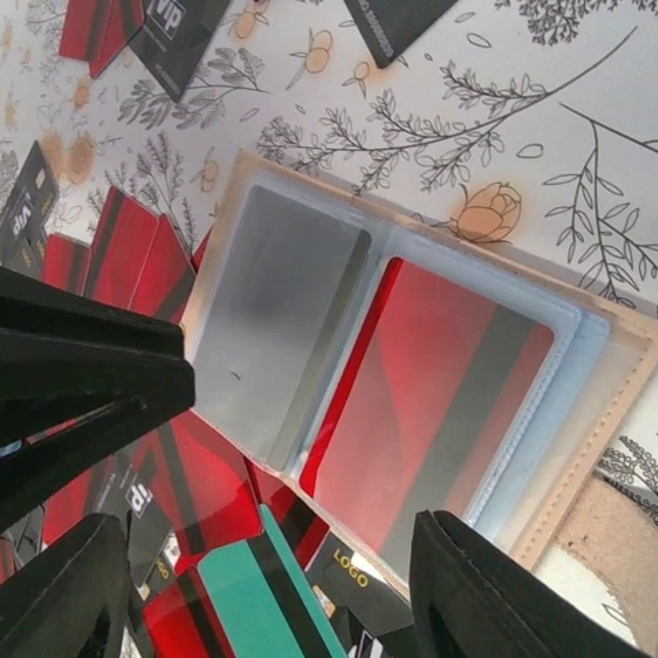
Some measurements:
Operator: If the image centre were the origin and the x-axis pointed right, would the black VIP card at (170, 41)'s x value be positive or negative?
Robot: negative
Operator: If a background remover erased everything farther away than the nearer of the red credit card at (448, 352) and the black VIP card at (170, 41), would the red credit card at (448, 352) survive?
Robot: yes
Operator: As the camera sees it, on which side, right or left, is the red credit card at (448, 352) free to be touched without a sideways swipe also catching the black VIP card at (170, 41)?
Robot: right
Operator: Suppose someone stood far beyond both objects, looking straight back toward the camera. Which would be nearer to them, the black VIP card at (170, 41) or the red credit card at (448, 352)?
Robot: the black VIP card
